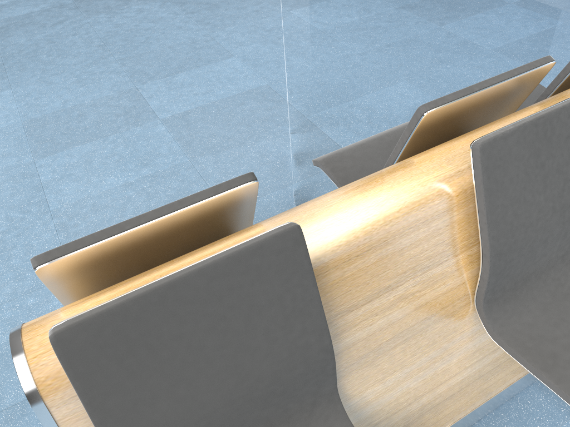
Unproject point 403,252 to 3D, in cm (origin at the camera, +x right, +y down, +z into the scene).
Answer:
(29, 10, 120)

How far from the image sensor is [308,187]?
2439 millimetres

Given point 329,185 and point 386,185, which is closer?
point 386,185

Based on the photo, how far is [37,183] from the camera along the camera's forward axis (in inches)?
103

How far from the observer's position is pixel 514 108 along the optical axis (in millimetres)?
1575

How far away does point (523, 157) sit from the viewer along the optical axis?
1.20 m

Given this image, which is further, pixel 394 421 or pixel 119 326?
pixel 394 421

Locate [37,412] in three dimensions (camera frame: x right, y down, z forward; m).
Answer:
(-0.46, 0.37, 0.91)

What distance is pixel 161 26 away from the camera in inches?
160

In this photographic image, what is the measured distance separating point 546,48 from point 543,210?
2591 millimetres

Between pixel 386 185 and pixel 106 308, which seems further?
pixel 386 185

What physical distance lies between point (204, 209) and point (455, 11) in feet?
11.7

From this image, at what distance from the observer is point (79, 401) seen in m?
0.94

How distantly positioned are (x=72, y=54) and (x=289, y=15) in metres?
1.73

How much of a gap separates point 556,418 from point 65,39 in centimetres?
413

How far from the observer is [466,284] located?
1.34 metres

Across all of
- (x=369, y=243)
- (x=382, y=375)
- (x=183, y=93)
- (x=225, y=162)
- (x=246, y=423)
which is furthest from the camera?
(x=183, y=93)

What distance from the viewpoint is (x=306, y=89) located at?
3.15 metres

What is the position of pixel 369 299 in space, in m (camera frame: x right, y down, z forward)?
(0.20, 0.21, 1.20)

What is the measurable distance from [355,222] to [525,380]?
37.0 inches

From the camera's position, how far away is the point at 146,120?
3.00 meters

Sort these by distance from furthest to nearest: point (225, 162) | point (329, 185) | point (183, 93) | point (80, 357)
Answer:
point (183, 93) > point (225, 162) > point (329, 185) > point (80, 357)

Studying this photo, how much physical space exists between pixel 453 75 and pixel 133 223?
8.91 ft
